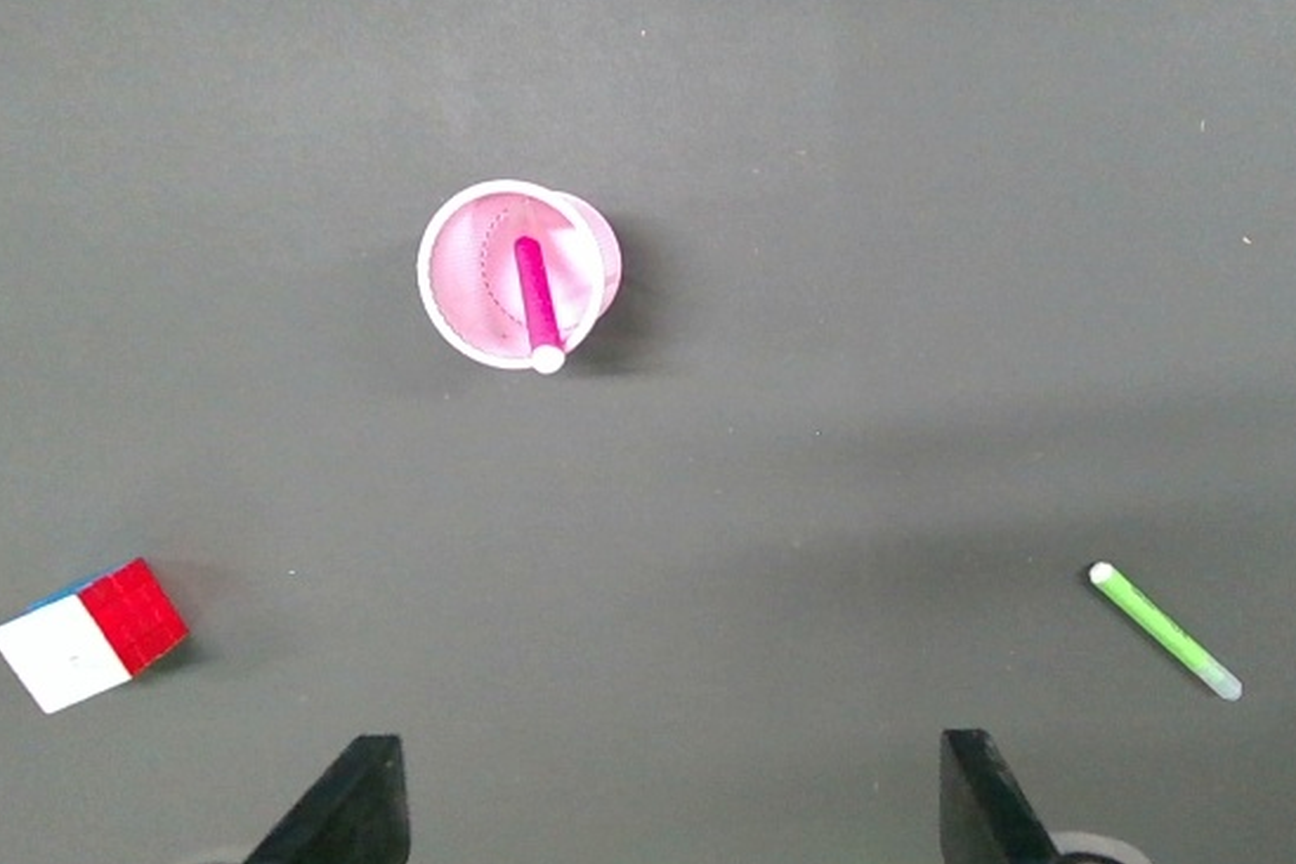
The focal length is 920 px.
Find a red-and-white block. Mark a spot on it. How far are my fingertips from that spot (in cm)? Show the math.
Where the fingertips would meet: at (676, 792), depth: about 16.4 cm
Red-and-white block: at (79, 643), depth: about 53.4 cm
Forward = object depth - fingertip depth = 53.4 - 16.4 = 37.0 cm
Right of the fingertips: about -37.6 cm
Down from the fingertips: about 5.3 cm
Distance = sqrt(forward^2 + right^2 + down^2) = sqrt(37.0^2 + (-37.6)^2 + 5.3^2) = 53.0 cm
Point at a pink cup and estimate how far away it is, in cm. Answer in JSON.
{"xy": [482, 300], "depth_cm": 51.6}
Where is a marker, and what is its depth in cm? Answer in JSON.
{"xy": [1113, 584], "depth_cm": 57.4}
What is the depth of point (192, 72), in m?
0.510
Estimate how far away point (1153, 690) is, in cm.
60.5
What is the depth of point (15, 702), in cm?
60.9
